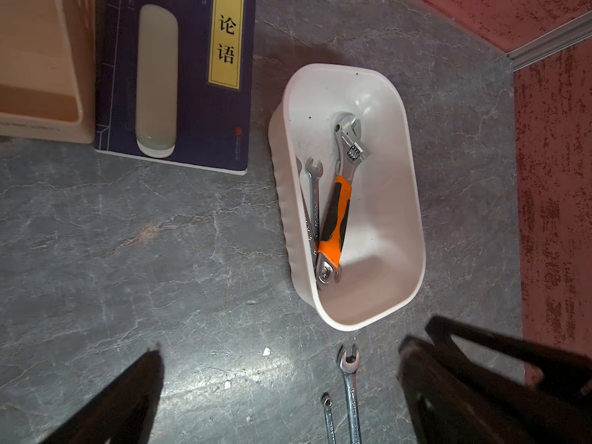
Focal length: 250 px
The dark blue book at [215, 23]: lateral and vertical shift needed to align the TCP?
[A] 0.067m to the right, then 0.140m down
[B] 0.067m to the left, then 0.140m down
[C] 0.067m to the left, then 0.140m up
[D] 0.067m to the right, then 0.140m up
C

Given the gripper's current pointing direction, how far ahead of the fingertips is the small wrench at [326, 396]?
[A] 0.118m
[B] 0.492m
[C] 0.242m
A

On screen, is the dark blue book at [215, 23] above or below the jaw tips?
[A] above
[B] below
A

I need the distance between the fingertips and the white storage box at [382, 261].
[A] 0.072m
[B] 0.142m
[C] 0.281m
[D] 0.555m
C

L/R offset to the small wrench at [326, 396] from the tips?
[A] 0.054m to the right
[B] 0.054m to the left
A

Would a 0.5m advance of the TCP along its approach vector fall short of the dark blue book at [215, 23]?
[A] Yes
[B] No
B

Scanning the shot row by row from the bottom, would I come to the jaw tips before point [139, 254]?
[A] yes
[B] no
A

